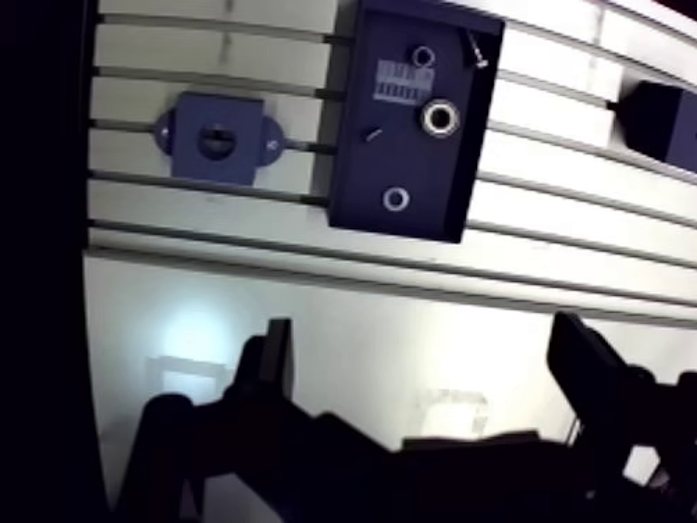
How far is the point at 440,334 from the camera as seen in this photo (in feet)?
1.818

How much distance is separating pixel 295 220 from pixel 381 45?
0.181 meters

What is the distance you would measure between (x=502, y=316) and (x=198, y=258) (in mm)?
320

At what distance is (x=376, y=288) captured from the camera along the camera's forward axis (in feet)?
1.748

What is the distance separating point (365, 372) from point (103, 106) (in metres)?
0.378

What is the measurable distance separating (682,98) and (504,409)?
399mm

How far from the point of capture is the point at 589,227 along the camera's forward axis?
1.732ft

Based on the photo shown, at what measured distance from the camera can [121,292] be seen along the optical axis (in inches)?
19.71

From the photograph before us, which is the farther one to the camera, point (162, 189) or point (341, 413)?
point (341, 413)

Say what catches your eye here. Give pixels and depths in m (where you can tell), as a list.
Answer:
- blue housing [217, 137]: 0.460 m
- slotted table [576, 209]: 0.520 m
- dark shallow tray [362, 174]: 0.483 m
- silver ring-shaped bearing [441, 117]
- dark cube [675, 124]: 0.417 m

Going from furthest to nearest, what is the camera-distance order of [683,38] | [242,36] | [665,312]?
[665,312]
[683,38]
[242,36]

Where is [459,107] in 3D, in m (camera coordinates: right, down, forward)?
(0.101, -0.139, 0.464)

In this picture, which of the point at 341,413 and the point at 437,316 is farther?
the point at 341,413

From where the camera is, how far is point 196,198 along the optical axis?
0.485 meters

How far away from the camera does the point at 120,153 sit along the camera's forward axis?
46.2cm

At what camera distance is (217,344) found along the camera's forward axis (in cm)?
53.4

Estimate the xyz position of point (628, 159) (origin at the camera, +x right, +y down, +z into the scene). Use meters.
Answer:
(0.298, -0.109, 0.505)

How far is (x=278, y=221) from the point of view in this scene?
19.74 inches
